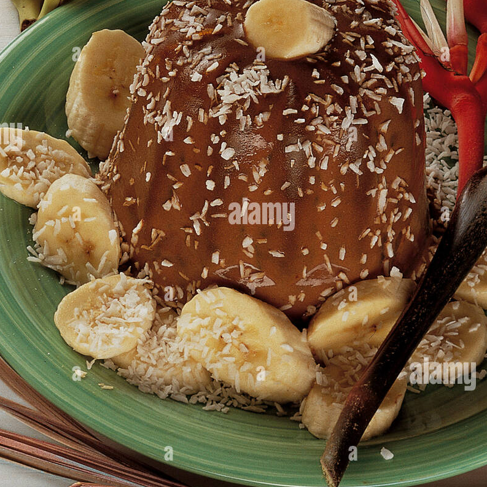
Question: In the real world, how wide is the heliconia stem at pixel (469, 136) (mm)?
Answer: 11

